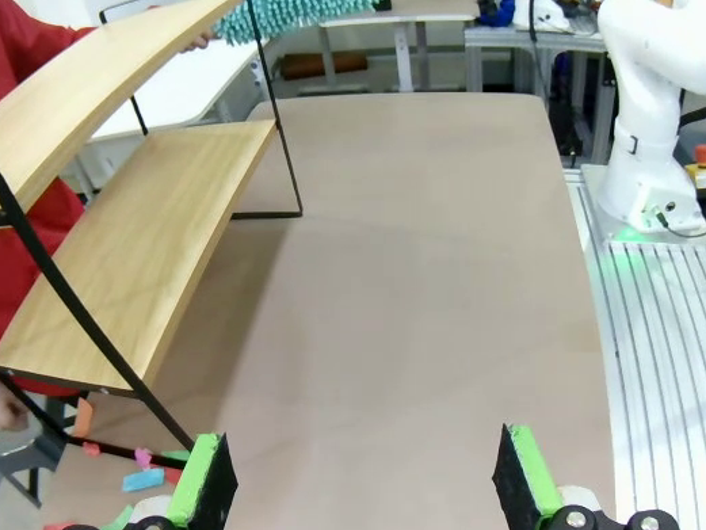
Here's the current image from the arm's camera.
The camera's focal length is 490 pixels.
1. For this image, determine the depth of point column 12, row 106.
About 34.2 cm from the camera.
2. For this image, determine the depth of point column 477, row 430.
About 44.9 cm from the camera.
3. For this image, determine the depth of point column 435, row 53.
About 327.8 cm from the camera.
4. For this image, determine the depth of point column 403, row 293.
About 58.8 cm from the camera.
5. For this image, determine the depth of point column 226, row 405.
About 50.5 cm from the camera.
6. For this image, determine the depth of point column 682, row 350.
About 62.1 cm from the camera.
